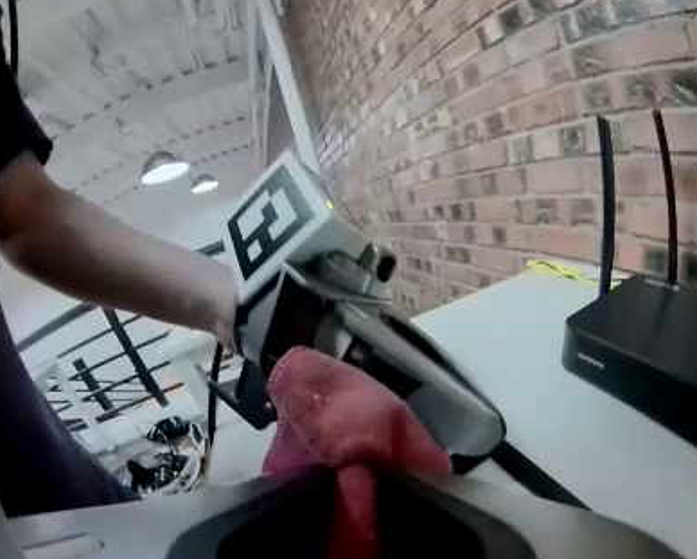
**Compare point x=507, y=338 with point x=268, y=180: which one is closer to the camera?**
Point x=268, y=180.

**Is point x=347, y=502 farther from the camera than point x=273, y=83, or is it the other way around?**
Point x=273, y=83 sits farther back.

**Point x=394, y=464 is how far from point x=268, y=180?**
15 cm or so.

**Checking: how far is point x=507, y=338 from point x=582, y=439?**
I get 14 cm.

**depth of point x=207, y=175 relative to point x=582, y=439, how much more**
Roughly 419 cm.

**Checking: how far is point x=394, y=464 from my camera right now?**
It's roughly 9 cm from the lens.

